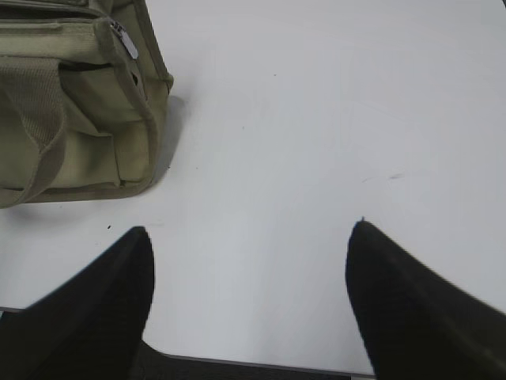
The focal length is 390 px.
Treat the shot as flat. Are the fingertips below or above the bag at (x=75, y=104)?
In the shot, the fingertips are below the bag at (x=75, y=104).

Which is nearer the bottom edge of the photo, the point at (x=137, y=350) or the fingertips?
The point at (x=137, y=350) is nearer the bottom of the photo than the fingertips.

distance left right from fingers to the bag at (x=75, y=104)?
Probably 14.4 cm to the left.

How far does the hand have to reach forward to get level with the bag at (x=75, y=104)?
23.0 cm or so.

